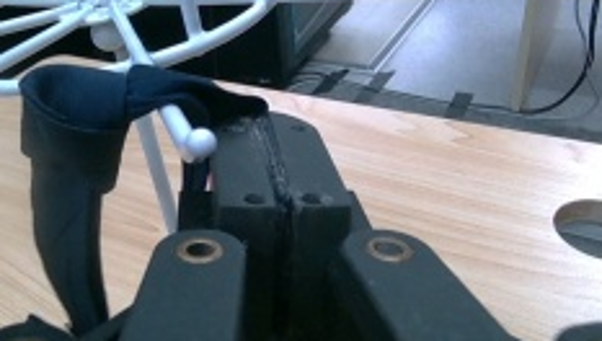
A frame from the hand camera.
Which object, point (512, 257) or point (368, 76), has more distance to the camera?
point (368, 76)
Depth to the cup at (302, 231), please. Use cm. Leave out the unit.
Cup not found.
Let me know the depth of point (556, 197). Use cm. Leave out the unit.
37.3
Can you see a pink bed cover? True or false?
False.
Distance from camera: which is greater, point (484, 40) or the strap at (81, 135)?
point (484, 40)
